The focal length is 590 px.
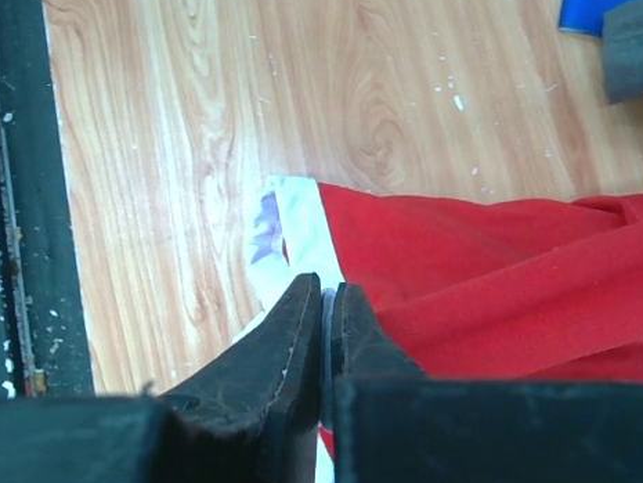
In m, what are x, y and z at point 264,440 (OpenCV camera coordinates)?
(-0.005, 0.019, 0.058)

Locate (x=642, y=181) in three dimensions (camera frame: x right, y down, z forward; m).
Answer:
(0.169, -0.031, 0.302)

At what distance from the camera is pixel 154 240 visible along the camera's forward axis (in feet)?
1.01

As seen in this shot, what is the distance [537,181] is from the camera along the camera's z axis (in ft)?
1.00

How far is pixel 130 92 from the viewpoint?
321 millimetres

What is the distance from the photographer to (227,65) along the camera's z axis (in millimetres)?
321

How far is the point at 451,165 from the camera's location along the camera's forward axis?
1.009 feet

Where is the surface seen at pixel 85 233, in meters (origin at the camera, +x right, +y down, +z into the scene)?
(-0.121, -0.004, 0.311)

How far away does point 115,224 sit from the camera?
1.020ft

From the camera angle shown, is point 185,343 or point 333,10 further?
point 333,10

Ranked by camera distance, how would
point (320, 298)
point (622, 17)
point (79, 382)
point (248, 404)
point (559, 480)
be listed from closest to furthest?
point (559, 480), point (248, 404), point (320, 298), point (622, 17), point (79, 382)

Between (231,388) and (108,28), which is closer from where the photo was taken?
(231,388)

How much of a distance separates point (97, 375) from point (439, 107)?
221 millimetres

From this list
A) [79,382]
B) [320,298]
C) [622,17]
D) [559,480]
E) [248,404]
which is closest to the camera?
[559,480]

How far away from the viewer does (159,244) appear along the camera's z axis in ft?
1.01

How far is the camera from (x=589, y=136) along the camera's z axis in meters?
0.31

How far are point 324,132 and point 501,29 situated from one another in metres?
0.11

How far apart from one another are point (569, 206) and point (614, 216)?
0.02 meters

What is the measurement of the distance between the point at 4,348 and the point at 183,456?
30.3cm

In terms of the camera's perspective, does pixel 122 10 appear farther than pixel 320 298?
Yes

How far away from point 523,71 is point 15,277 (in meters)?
0.29

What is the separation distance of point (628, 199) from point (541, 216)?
0.145 ft

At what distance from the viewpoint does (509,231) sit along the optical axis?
0.29 meters
